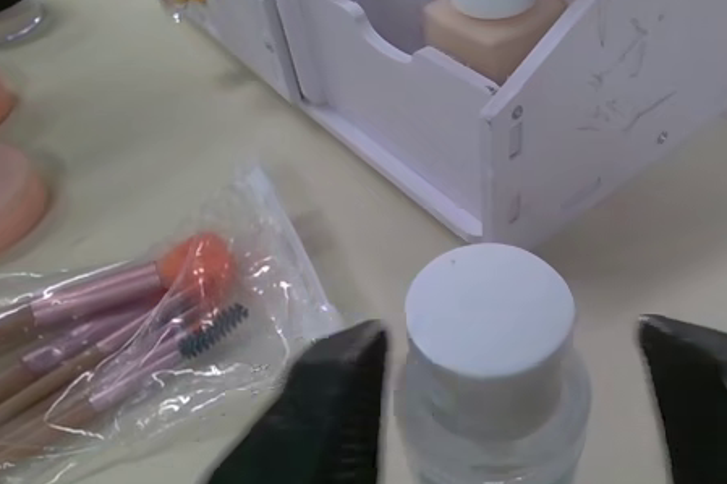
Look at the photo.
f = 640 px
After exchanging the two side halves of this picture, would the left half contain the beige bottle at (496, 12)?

yes

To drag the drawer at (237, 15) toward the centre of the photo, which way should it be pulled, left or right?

right

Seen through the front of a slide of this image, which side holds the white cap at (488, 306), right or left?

right

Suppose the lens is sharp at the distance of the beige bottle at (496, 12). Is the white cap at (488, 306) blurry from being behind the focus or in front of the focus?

in front of the focus

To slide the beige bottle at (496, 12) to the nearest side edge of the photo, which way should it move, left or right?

right

